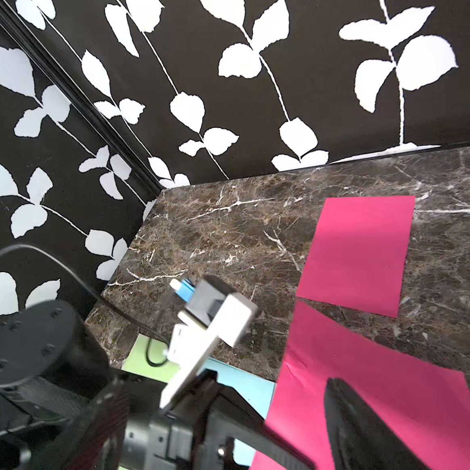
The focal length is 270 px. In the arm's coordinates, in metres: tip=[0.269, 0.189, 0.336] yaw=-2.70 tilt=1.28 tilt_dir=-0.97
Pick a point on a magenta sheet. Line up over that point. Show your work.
Magenta sheet: pixel (353, 266)
Where the gripper would land: (314, 448)
Offset right in the picture ~ 0.068 m
Offset up in the picture ~ 0.249 m
Picture right, in the arm's axes = (cos(yaw), sin(yaw)) = (cos(-2.70), sin(-2.70)) = (-0.904, -0.427)
Picture up, in the arm's axes = (-sin(yaw), cos(yaw)) = (0.427, -0.904)
Move = offset right * picture right + offset up * picture up = 0.068 * (-0.904, -0.427) + 0.249 * (0.427, -0.904) = (0.045, -0.254) m
Target = tip + move = (0.269, 0.189) + (0.045, -0.254) = (0.314, -0.065) m
Distance to move = sqrt(0.045**2 + (-0.254)**2) = 0.258 m
Already lined up (within 0.02 m)? 0.258 >= 0.02, so no
